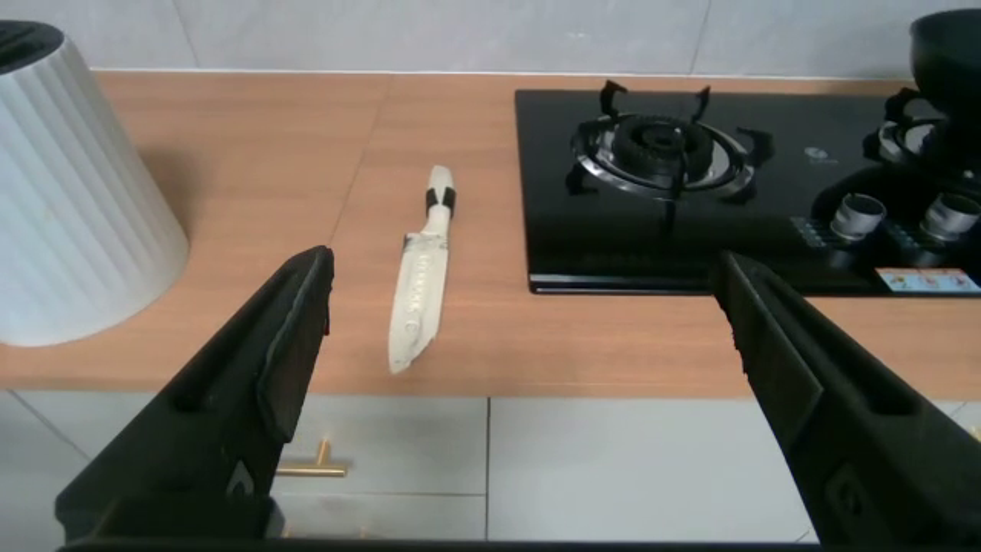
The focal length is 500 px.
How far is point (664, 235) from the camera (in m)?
0.476
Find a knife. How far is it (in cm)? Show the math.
Pixel: (420, 287)
Edge pixels: (401, 267), (446, 274)
Size in the image = √((446 − 401)² + (274 − 267)²) = 46 px
Actual size ≈ 3.9 cm
Depth = focal length × actual size / size in the image = 500 × 3.9 / 46 = 42.4 cm
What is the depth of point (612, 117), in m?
0.622
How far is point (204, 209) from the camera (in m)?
0.512
